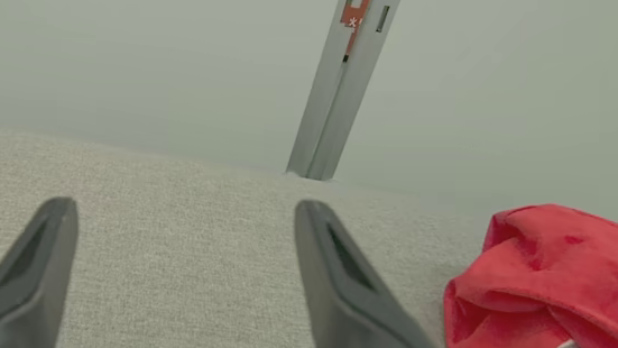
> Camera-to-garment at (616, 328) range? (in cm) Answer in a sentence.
In this image, the depth of the garment at (616, 328) is roughly 28.9cm.
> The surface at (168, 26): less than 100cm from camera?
Yes
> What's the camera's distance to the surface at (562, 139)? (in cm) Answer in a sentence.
The camera's distance to the surface at (562, 139) comes out to 91.1cm.
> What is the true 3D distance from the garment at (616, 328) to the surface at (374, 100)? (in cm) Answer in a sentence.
The distance separating the garment at (616, 328) and the surface at (374, 100) is roughly 56.5cm.
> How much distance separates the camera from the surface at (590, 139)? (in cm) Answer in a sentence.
The estimated depth of the surface at (590, 139) from the camera is 92.1cm.
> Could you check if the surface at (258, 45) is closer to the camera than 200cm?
Yes
